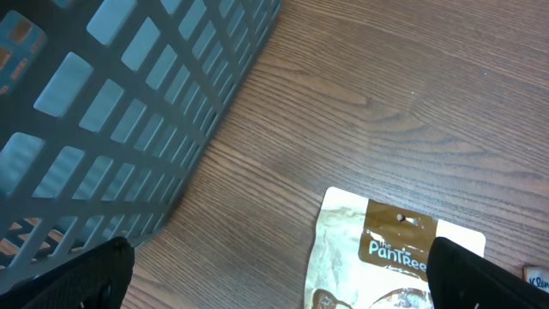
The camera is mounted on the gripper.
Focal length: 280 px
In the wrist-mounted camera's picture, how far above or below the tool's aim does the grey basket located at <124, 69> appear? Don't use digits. up by five centimetres
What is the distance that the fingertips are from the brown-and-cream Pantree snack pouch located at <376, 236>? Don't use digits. twenty centimetres
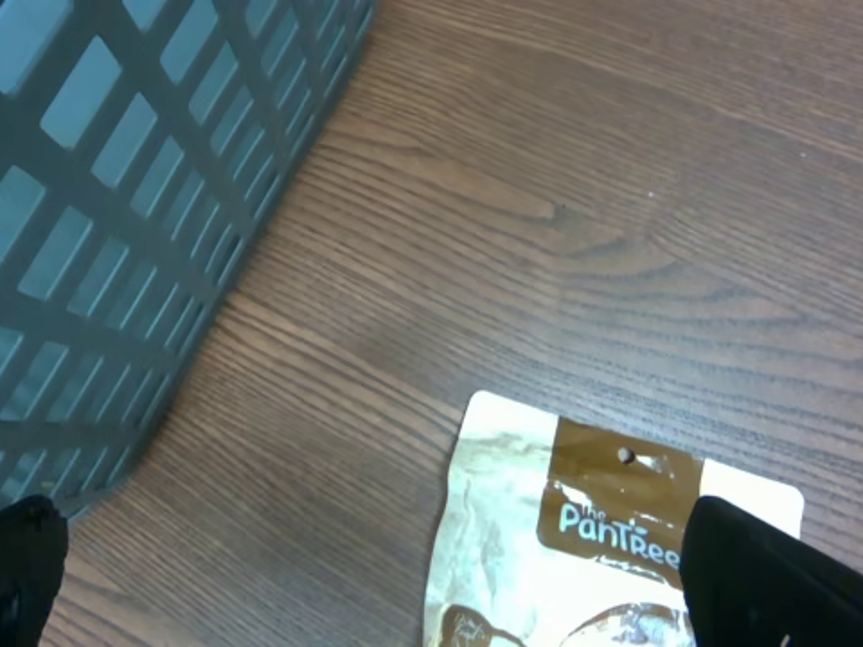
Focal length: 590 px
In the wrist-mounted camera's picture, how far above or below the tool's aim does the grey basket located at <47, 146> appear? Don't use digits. up by five centimetres
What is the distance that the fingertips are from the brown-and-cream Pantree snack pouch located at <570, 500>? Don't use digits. twenty centimetres
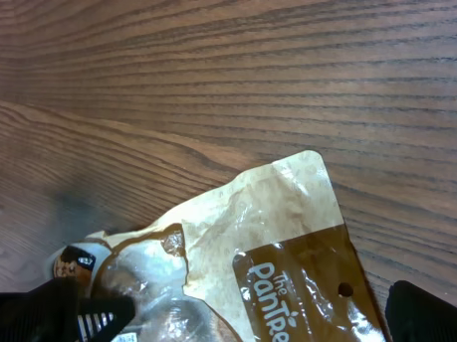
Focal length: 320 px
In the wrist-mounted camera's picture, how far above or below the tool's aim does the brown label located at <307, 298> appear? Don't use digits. down by six centimetres
